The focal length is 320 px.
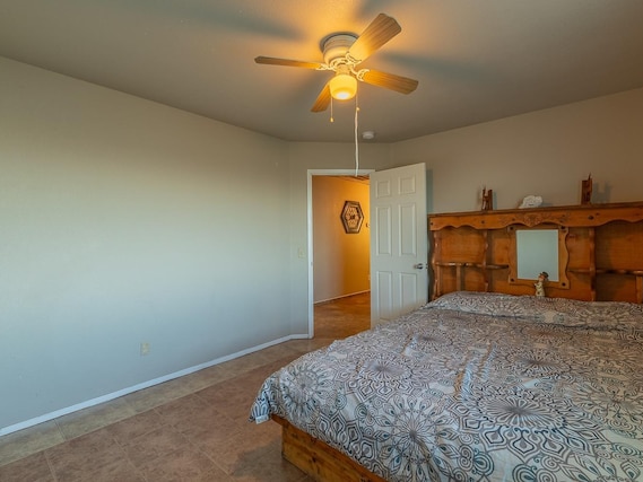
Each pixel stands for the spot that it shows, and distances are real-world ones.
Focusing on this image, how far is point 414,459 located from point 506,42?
7.33ft

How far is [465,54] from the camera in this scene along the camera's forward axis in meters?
2.00

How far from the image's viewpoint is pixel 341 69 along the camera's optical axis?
1839mm

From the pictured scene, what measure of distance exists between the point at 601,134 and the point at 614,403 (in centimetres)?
244

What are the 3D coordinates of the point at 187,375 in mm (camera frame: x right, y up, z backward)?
(-1230, -1237, -3007)

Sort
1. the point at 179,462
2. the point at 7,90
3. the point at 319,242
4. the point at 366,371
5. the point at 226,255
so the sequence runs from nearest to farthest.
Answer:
1. the point at 366,371
2. the point at 179,462
3. the point at 7,90
4. the point at 226,255
5. the point at 319,242

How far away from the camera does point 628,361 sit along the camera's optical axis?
5.02ft

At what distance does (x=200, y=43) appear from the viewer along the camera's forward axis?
1.94m

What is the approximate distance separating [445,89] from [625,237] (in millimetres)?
1857

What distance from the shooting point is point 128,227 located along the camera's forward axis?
2.70 m

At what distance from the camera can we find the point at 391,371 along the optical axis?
1490mm

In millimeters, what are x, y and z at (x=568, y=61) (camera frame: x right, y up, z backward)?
(1646, 1193, -2058)

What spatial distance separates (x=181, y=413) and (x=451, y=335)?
1970 millimetres

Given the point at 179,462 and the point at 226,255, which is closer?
the point at 179,462

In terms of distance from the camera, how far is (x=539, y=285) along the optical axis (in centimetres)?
273

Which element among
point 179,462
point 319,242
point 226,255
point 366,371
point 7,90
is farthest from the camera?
point 319,242

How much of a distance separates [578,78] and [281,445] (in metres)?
3.23

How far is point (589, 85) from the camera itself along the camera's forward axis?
2.38 m

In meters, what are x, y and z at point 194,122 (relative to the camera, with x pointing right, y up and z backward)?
(-1.20, 1.13, -3.11)

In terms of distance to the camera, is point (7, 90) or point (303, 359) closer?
point (303, 359)

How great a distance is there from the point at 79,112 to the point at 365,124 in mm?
2423

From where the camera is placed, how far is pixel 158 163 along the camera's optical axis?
9.46ft
